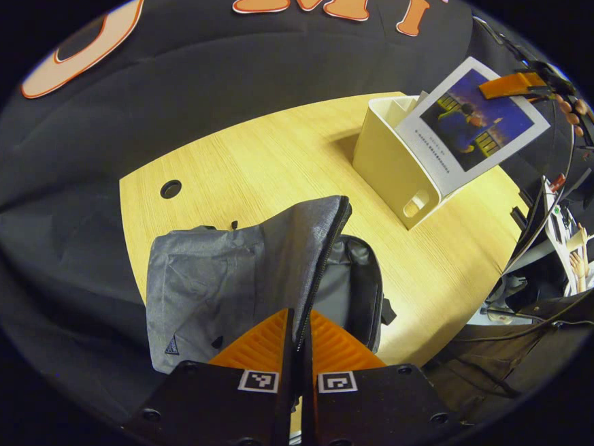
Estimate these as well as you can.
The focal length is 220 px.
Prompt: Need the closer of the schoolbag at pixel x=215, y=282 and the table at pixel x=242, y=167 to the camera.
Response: The schoolbag is nearer.

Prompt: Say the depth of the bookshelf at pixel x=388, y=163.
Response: Around 38.8 centimetres.

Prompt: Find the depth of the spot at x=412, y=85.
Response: Depth: 62.7 centimetres.

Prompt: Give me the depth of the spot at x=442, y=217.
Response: The camera is 45.9 centimetres from the spot at x=442, y=217.

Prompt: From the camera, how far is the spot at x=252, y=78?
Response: 42.0 centimetres or so.

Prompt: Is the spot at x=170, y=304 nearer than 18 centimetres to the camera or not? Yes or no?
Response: no

